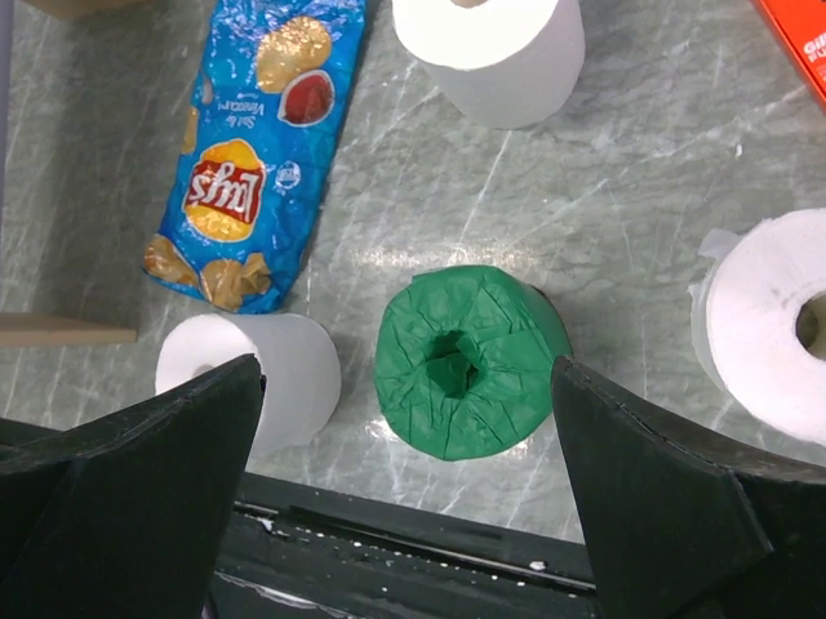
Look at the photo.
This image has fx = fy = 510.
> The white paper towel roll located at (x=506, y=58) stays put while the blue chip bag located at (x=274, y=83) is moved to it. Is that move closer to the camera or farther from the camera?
closer
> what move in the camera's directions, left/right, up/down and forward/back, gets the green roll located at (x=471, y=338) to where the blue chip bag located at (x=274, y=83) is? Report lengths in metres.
left by 0.164, up by 0.224, forward by 0.184
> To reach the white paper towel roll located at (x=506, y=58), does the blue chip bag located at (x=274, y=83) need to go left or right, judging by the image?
right
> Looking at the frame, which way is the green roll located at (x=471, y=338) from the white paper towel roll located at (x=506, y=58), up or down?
down
